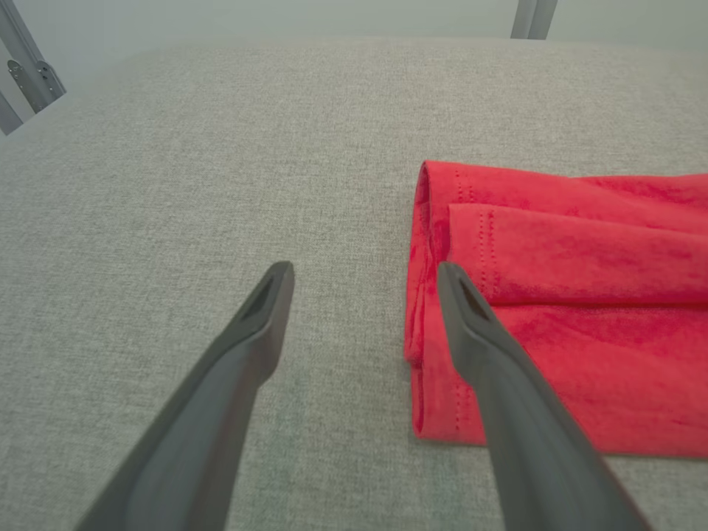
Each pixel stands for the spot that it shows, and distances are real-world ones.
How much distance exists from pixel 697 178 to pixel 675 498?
0.15m

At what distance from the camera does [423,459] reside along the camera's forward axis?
0.12 meters

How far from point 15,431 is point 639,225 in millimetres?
269

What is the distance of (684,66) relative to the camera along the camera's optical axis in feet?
0.95

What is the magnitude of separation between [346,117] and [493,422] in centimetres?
21.8

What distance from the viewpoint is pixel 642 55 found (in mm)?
314

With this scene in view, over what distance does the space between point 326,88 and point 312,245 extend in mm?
161

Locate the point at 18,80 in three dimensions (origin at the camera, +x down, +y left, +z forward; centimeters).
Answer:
(-38.5, 69.9, 70.4)

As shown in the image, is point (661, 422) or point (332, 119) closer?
point (661, 422)

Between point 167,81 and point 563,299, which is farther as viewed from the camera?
point 167,81

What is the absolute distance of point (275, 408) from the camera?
0.441ft

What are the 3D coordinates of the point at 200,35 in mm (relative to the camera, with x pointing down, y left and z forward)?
(-453, 299, 678)

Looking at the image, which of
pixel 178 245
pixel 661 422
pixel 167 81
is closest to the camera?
pixel 661 422

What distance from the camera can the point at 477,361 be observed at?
7.9 centimetres

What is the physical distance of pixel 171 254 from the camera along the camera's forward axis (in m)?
0.17

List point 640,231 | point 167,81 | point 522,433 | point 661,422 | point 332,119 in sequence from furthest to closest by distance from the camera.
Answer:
point 167,81, point 332,119, point 640,231, point 661,422, point 522,433

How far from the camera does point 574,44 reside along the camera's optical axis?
0.33 m

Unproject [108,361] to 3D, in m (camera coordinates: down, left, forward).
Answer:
(0.039, 0.100, 0.146)

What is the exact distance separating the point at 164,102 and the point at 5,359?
21.5cm

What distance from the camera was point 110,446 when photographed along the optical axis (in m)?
0.13

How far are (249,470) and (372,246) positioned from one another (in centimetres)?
10.3

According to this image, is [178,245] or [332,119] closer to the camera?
[178,245]

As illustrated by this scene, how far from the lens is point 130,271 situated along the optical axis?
0.17 meters
